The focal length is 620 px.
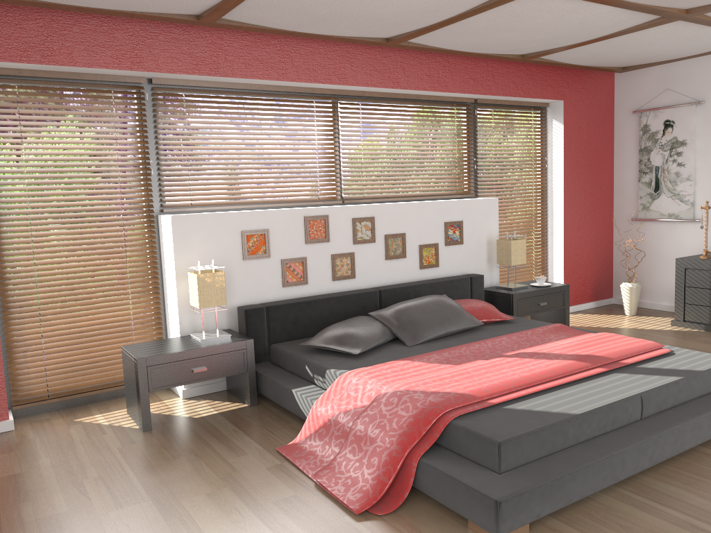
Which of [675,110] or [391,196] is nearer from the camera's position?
[391,196]

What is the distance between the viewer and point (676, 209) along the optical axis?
593 cm

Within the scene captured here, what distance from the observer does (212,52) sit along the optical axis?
4076mm

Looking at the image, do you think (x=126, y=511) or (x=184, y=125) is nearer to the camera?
(x=126, y=511)

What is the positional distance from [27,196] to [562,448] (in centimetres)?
328

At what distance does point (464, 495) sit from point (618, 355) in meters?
1.51

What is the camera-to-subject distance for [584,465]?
243 centimetres

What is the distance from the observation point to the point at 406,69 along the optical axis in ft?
16.2

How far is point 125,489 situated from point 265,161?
99.8 inches

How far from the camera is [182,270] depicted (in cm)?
398

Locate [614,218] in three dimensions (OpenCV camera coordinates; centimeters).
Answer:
(274, -51, 652)

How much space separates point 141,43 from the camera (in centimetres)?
383

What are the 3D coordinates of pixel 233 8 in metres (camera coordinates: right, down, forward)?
(-0.69, -1.47, 3.50)

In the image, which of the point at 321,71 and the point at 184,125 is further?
the point at 321,71

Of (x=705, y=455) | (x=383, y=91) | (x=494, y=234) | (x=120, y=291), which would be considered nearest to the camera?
(x=705, y=455)

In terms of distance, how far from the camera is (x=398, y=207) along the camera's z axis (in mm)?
4872

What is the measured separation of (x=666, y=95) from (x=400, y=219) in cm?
310

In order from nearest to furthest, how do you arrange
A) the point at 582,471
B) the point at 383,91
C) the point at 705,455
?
the point at 582,471
the point at 705,455
the point at 383,91

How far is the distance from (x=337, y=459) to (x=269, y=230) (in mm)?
1913

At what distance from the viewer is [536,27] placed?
4.06m

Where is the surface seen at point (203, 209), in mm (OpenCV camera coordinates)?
(-1056, -399, 4288)

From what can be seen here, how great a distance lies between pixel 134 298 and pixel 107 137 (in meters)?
1.05

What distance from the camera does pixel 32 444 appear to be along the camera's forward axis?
3366 mm
